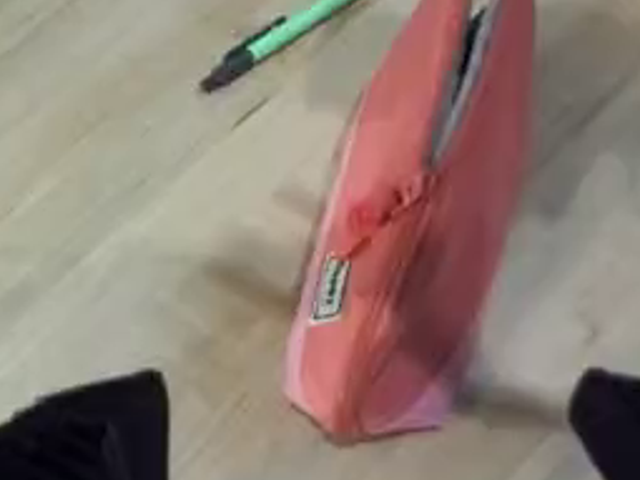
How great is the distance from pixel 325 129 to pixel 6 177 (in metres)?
0.177

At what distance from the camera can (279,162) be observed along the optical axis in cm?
50.2

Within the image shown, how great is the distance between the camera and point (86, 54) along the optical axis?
1.742ft

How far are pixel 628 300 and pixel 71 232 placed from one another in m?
0.281

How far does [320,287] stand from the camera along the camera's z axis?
1.384ft

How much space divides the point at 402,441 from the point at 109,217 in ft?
0.628

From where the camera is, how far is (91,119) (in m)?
0.511

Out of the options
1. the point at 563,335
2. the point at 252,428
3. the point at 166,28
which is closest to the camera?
the point at 252,428

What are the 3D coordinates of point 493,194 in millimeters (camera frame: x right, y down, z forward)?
(72, -18, 413)

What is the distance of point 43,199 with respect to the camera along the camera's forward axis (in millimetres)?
487

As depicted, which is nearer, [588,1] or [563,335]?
[563,335]

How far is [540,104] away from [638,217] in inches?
3.12

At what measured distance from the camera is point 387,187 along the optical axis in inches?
15.60

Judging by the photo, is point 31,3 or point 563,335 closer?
point 563,335

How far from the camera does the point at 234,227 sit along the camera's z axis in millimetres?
483

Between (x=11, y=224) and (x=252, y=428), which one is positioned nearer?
(x=252, y=428)

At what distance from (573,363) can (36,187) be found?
11.40 inches

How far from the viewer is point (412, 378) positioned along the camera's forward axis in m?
0.400

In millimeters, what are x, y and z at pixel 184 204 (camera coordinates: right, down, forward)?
(-73, -19, 488)

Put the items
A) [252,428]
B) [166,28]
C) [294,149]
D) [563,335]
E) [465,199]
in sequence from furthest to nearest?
1. [166,28]
2. [294,149]
3. [563,335]
4. [252,428]
5. [465,199]

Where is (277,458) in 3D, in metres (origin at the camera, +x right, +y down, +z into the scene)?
(-0.020, 0.103, 0.428)

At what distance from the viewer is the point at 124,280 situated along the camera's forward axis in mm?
467

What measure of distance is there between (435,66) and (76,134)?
20.6cm
